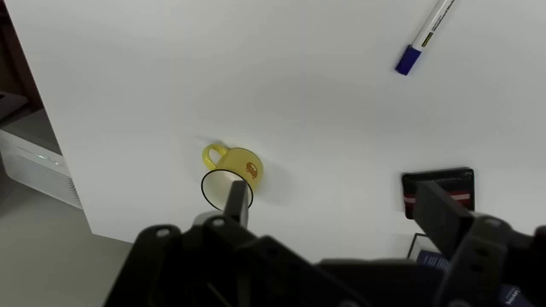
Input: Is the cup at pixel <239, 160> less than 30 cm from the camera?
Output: no
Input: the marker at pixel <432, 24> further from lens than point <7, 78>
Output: no
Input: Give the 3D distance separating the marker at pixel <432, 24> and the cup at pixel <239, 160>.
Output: Around 355 mm.
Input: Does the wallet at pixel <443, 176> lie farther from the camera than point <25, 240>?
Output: no
